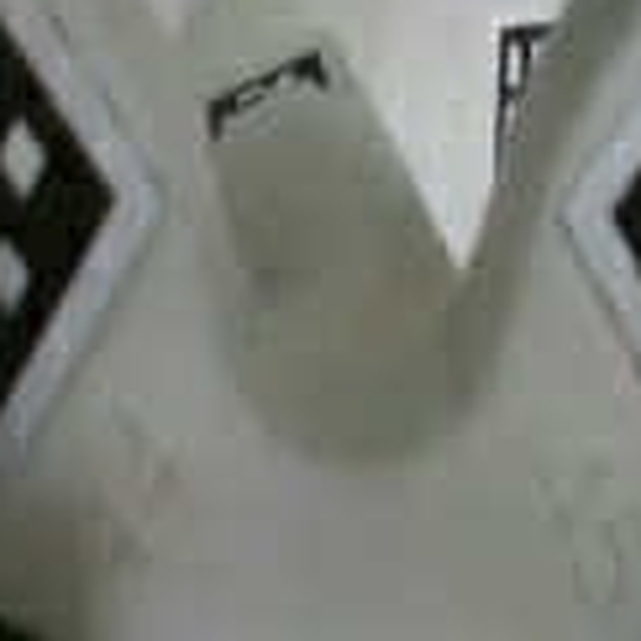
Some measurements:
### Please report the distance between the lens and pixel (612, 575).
0.069 meters

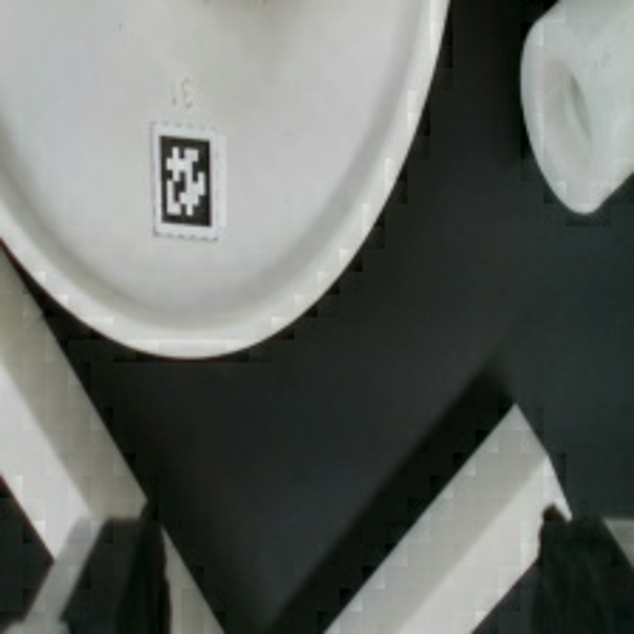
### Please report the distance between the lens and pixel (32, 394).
0.174 meters

